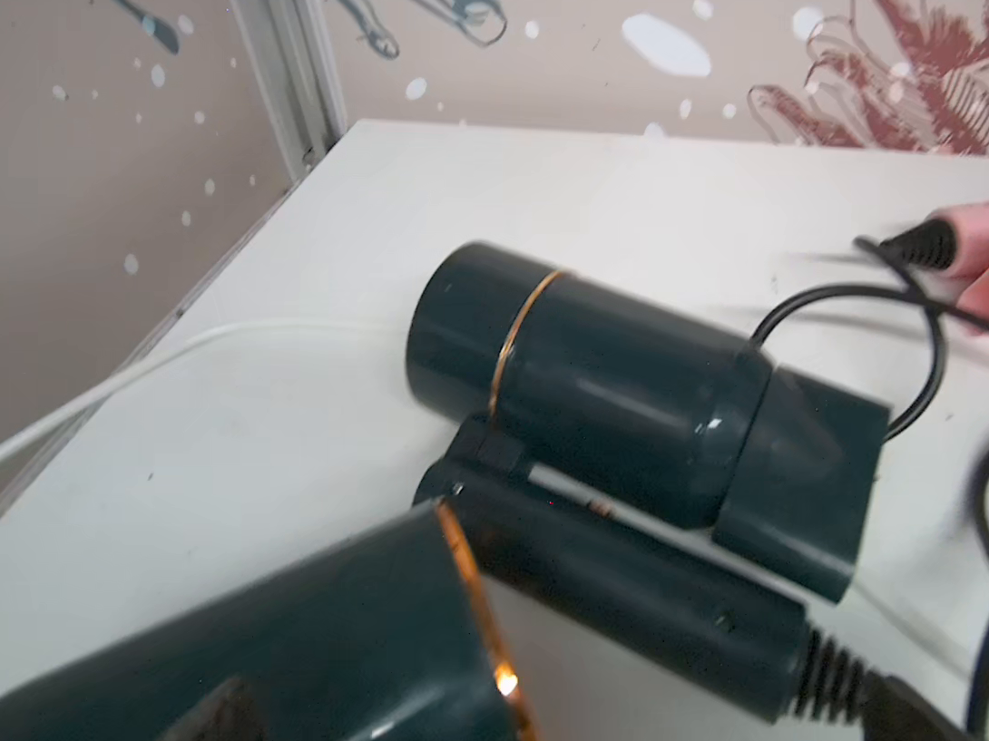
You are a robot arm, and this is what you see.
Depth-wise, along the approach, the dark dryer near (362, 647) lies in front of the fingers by 0.9 inches.
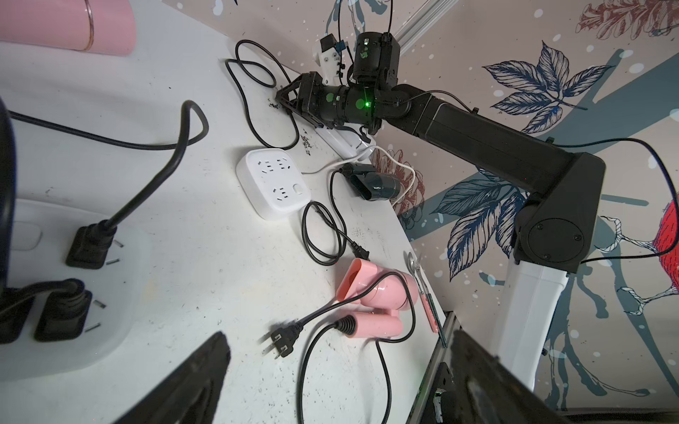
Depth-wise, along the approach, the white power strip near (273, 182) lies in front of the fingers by 10.0 inches.
